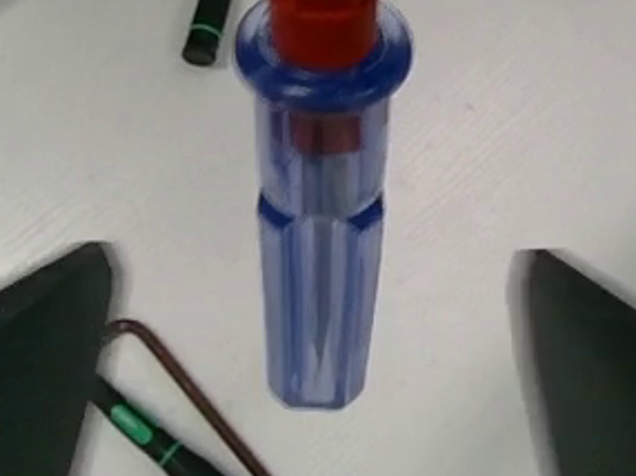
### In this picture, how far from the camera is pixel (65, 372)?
13 cm

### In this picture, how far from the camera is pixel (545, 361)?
14 cm

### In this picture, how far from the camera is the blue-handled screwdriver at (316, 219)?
13 cm

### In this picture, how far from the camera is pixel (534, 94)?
43 cm

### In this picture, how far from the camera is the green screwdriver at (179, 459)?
37 cm

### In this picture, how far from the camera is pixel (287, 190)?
12 cm

